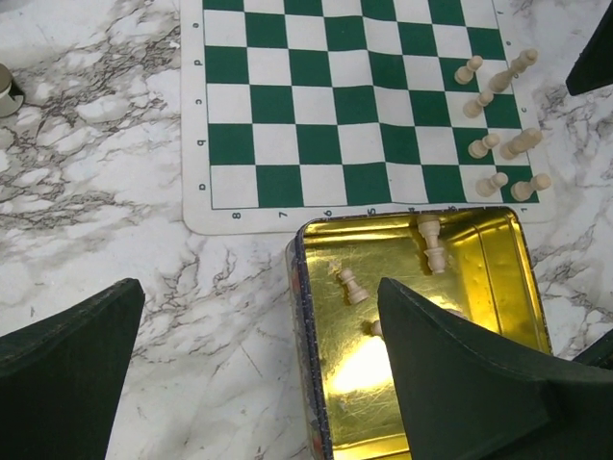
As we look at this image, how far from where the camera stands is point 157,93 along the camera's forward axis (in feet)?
1.103

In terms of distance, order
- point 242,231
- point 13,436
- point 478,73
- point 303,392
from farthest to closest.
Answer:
point 478,73, point 242,231, point 303,392, point 13,436

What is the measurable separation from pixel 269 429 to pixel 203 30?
0.330 metres

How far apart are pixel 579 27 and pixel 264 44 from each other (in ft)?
1.137

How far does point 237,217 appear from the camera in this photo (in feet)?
1.066

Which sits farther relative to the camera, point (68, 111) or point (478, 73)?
point (478, 73)

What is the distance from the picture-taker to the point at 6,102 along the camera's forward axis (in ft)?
0.956

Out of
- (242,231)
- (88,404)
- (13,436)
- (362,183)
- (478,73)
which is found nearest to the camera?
(13,436)

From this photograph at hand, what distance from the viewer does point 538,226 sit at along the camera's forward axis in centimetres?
38.9

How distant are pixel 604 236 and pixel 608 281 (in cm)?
4.3

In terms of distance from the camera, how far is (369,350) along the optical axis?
321 mm

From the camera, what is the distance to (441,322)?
0.333ft

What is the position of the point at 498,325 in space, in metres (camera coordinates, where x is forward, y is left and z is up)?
(0.349, -0.156, -0.078)

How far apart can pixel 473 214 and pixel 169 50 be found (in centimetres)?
28.2

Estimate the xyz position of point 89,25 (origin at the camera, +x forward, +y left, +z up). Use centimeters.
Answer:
(33.8, 18.3, 17.2)

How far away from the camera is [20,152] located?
0.985 ft

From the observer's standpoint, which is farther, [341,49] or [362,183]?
[341,49]

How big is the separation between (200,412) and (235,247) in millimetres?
121

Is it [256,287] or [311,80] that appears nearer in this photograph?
[256,287]

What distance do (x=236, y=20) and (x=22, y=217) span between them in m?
0.242

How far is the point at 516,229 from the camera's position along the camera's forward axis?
319 mm

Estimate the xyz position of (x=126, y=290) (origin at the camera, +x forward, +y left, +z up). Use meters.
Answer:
(0.128, 0.057, -0.019)

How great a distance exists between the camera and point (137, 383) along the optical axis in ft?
0.922
